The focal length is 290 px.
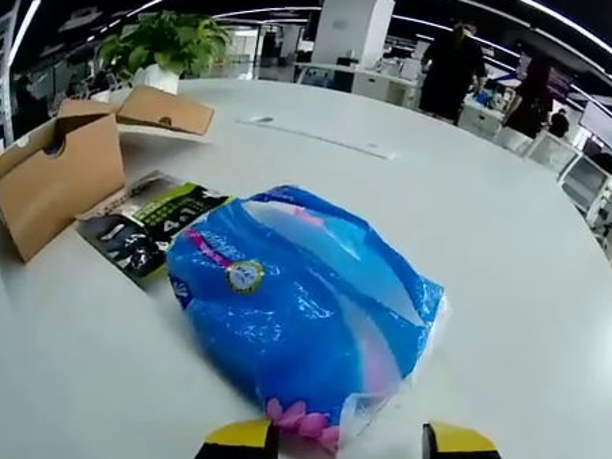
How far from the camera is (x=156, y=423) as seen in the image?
103 mm

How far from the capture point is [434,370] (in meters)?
0.138

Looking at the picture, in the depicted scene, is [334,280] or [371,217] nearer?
[334,280]

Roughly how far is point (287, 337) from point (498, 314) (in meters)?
0.173

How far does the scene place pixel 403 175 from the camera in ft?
1.200

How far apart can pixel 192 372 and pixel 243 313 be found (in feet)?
0.177

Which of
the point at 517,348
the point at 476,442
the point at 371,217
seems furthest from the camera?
the point at 371,217

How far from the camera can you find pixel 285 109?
62.8 centimetres

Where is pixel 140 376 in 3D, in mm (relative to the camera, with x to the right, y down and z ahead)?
(-94, 72, 122)

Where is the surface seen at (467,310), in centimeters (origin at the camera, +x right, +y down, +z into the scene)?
(11.7, 5.5, 17.8)

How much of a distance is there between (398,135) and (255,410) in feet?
1.829

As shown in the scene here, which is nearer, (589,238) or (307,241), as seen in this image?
(307,241)

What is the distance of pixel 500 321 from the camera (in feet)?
0.559

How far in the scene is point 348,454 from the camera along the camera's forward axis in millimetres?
99

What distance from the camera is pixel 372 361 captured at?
0.307 ft

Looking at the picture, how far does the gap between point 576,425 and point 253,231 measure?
24.4cm

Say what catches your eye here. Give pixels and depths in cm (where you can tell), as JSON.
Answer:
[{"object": "box", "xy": [52, 177]}, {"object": "blue bag", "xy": [306, 306], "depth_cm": 10.8}, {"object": "table", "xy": [543, 306], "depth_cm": 18.8}, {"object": "dark packet", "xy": [149, 217], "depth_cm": 23.6}]

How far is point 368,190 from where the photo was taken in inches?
12.26
